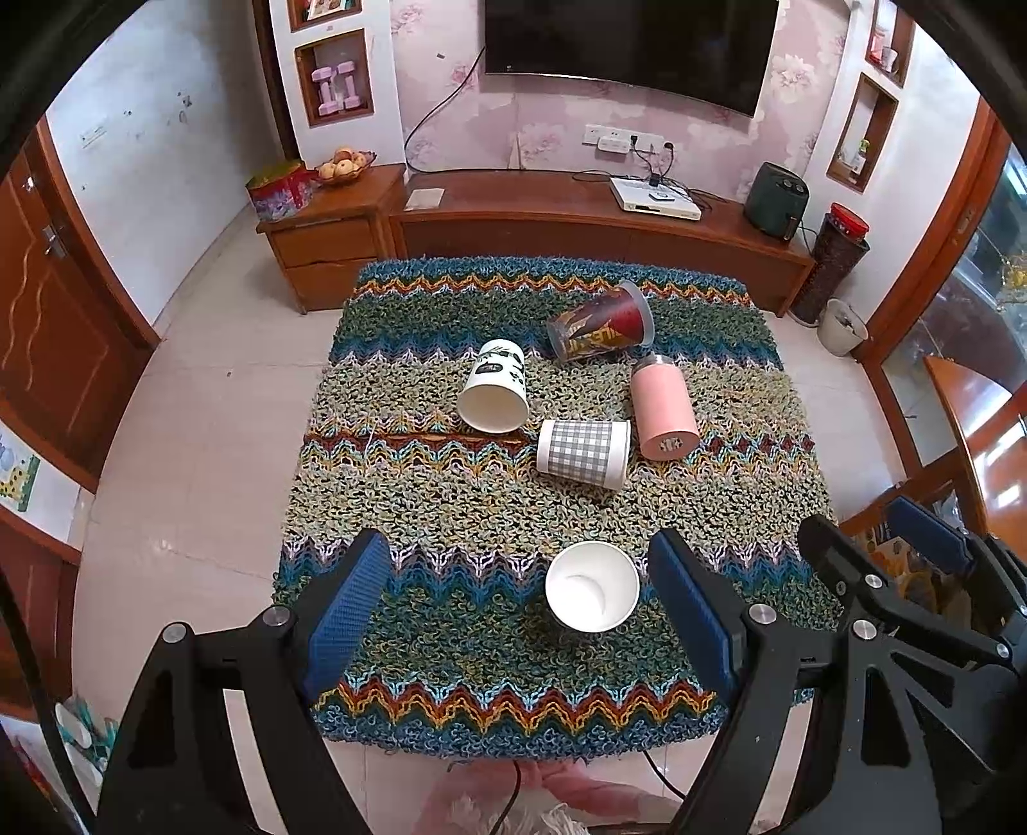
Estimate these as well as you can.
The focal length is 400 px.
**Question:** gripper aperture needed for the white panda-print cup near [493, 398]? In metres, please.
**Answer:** The white panda-print cup near [493, 398] is approximately 0.061 m in width.

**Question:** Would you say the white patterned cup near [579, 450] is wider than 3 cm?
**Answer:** yes

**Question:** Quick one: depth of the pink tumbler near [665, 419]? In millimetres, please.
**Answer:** Along the camera's viewing axis, the pink tumbler near [665, 419] is 375 mm out.

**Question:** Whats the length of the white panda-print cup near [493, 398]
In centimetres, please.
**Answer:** The physical length of the white panda-print cup near [493, 398] comes to roughly 9.9 cm.

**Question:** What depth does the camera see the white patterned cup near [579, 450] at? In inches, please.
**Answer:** From where the picture was taken, the white patterned cup near [579, 450] is about 14.2 in away.

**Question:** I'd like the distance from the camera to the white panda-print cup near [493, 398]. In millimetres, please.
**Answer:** The range from the camera to the white panda-print cup near [493, 398] is 387 mm.

